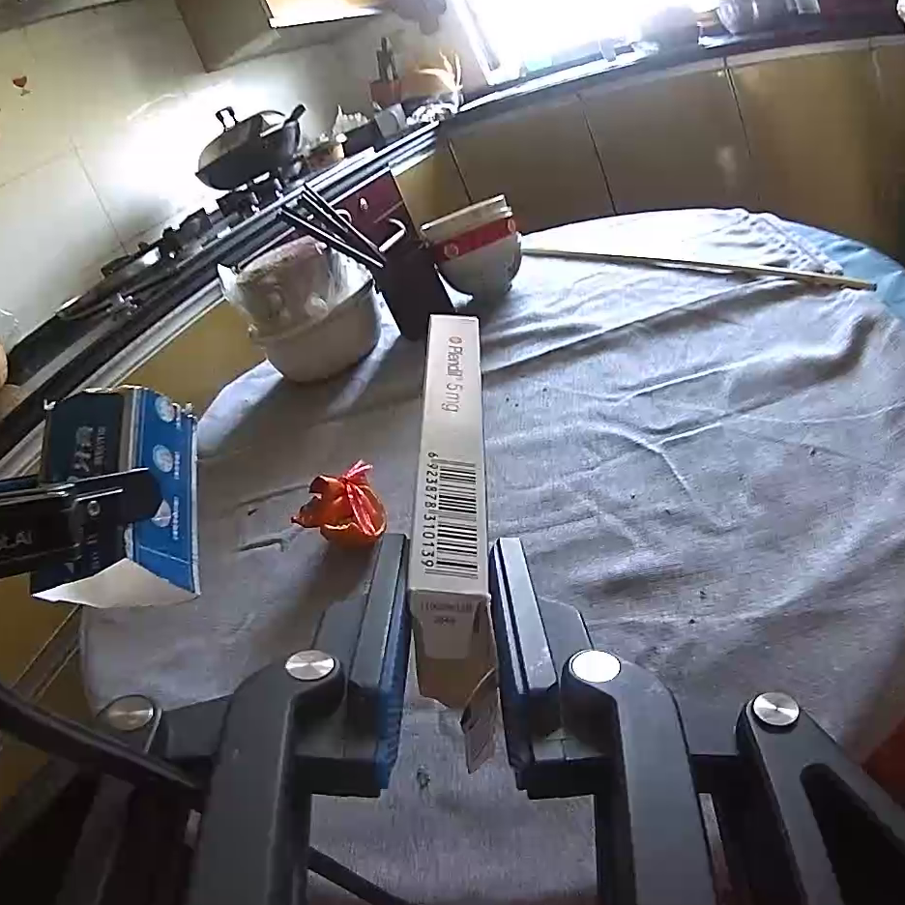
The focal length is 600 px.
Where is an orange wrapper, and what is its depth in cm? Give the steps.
Pixel: (343, 511)
Edges: (310, 483), (387, 522)
Span in the image = √((387 − 310)² + (522 − 483)²) = 86 px
Actual span ≈ 6.2 cm
Distance from the camera = focal length × actual span / span in the image = 600 × 6.2 / 86 = 43.3 cm
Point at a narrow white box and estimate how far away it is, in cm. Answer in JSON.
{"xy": [456, 449], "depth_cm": 12.2}
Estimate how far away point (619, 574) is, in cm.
32.0
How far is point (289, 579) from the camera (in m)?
0.430
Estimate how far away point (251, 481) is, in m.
0.580
